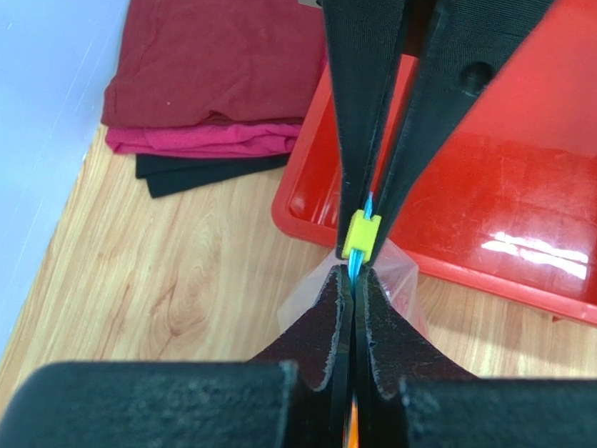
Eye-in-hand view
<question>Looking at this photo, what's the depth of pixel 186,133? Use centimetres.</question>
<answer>About 44.1 centimetres</answer>
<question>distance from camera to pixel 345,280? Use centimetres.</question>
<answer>About 13.2 centimetres</answer>
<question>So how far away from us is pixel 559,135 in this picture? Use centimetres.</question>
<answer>About 40.4 centimetres</answer>
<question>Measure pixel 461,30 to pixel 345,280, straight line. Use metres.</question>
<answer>About 0.071 metres</answer>
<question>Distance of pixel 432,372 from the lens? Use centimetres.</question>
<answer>About 7.4 centimetres</answer>
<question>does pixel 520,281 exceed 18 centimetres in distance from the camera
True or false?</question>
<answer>True</answer>
